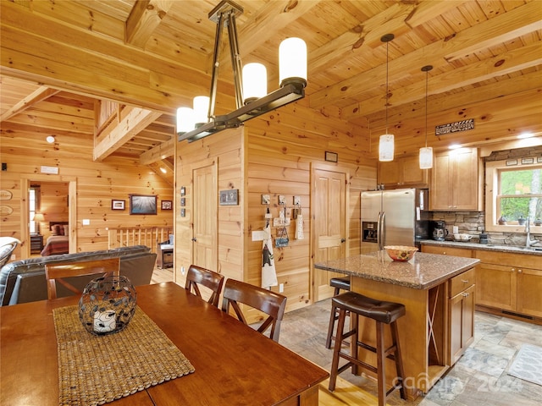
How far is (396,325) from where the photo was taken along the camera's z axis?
2080 millimetres

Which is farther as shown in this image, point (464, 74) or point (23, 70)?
point (464, 74)

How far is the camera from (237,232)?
340 cm

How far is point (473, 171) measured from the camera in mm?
4062

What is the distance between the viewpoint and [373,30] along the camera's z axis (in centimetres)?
240

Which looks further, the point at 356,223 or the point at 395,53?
the point at 356,223

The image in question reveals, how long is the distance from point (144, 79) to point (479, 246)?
4485mm

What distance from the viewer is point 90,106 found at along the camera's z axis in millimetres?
6742

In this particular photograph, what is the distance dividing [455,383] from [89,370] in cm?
259

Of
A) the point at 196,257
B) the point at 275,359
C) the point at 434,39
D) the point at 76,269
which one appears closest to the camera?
the point at 275,359

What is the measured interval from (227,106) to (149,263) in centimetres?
210

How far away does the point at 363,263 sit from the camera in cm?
251

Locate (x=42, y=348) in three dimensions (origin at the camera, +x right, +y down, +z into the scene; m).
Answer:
(-0.97, 0.62, 1.20)

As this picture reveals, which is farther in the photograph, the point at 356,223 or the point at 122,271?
the point at 356,223

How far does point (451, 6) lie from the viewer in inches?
76.2

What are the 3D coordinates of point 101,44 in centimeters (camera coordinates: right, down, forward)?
(-151, -141, 251)

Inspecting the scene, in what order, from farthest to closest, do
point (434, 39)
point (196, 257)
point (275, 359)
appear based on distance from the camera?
point (196, 257) > point (434, 39) > point (275, 359)

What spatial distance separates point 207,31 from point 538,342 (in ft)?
14.9

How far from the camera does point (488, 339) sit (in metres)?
3.00

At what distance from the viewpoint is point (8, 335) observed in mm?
1310

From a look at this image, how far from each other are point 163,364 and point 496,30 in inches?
131

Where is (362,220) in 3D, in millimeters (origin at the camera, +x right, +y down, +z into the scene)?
(1575, 298, 4844)

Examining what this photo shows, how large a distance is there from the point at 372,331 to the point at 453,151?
3309mm
